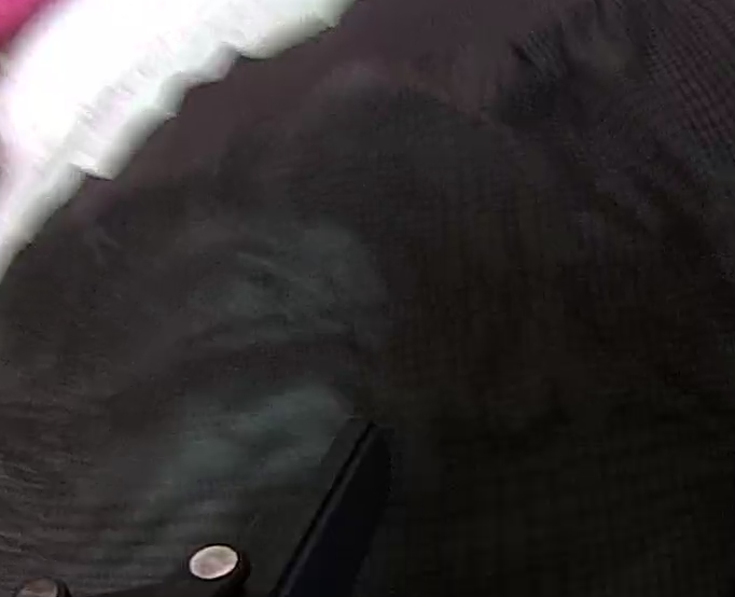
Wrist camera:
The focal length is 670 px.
Find the distance between pixel (94, 69) and the camera.
roughly 0.677 m
Where along the depth axis is pixel (536, 67), counting from the camera?
roughly 0.171 m
Could you estimate how far pixel (441, 540) is from the camera?
roughly 0.122 m
Roughly how far is pixel (651, 296) from pixel (528, 533) in the actual scene?
roughly 0.053 m
Range to pixel (651, 296)?
roughly 0.122 m
Let me know the depth of pixel (528, 533).
roughly 0.114 m
